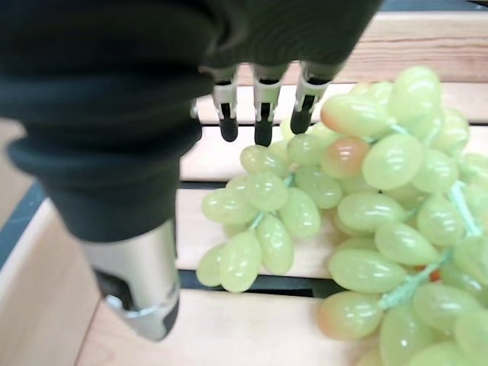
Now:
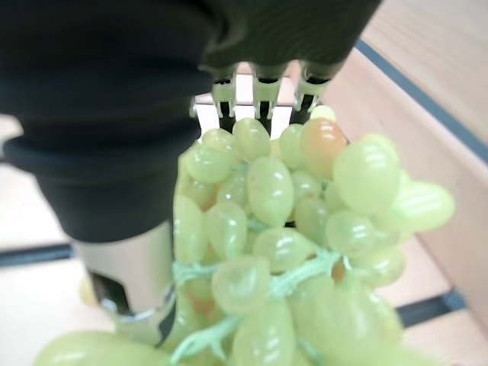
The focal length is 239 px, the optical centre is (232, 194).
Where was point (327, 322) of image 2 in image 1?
out of view
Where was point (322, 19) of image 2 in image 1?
on the gripper
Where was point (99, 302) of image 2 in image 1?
on the gripper
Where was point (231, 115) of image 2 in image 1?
on the gripper
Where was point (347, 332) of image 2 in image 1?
out of view
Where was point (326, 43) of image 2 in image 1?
on the gripper
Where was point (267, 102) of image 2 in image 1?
on the gripper
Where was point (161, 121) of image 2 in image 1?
on the gripper
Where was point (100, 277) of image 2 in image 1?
on the gripper
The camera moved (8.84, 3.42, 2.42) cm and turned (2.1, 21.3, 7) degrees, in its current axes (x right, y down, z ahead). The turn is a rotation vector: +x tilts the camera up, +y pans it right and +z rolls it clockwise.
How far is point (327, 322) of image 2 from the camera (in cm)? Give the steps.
In image 1: out of view, so can't triangulate
Depth ≈ 9.5 cm
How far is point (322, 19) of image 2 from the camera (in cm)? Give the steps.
In image 1: it moves with the camera, so can't triangulate
Depth ≈ 6.2 cm
